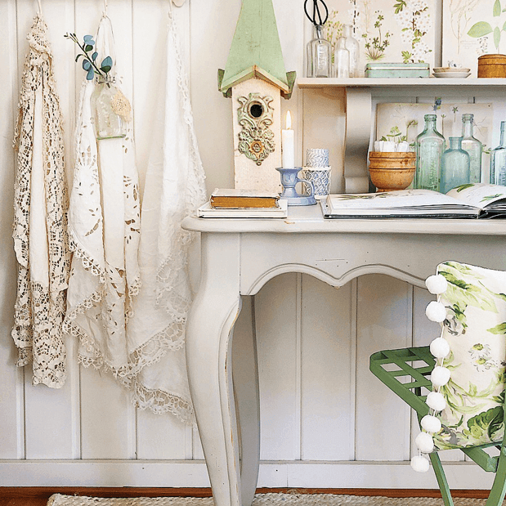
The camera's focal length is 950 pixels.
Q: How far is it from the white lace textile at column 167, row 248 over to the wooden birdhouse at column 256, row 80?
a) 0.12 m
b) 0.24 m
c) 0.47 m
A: c)
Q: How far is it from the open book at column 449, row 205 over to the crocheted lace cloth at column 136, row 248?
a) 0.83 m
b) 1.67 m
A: a)
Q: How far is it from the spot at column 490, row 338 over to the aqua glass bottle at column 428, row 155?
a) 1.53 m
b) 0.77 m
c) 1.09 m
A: b)
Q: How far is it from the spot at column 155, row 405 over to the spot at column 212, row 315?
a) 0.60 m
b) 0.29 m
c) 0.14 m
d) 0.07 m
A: a)
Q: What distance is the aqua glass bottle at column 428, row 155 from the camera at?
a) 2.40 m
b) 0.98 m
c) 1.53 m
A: a)
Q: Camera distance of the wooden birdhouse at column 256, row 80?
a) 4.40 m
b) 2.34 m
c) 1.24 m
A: b)
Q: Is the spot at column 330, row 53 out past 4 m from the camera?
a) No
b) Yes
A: a)
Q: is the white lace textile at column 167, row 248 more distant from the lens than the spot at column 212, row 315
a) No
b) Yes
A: b)
